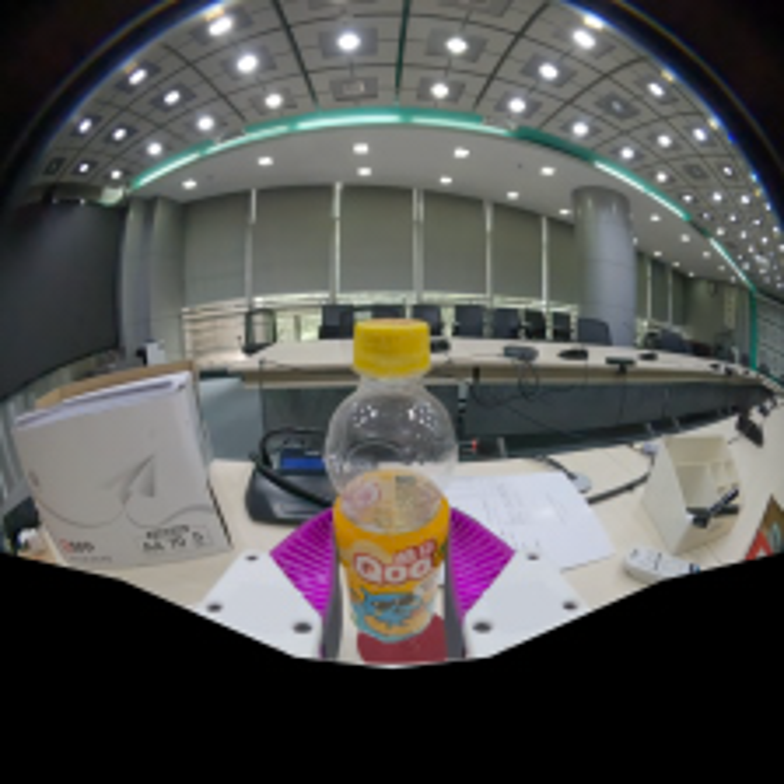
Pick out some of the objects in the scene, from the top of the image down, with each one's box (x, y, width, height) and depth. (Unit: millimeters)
- black office chair: [452, 304, 34, 32]; 4740 mm
- black office chair: [413, 304, 31, 32]; 4775 mm
- black office chair: [318, 304, 36, 36]; 4268 mm
- black office chair: [490, 308, 32, 32]; 4891 mm
- black office chair: [525, 308, 21, 32]; 5255 mm
- black office chair: [242, 308, 34, 49]; 4381 mm
- black office chair: [553, 312, 17, 31]; 5338 mm
- black office chair: [578, 318, 34, 28]; 2819 mm
- white paper sheet: [444, 472, 172, 98]; 381 mm

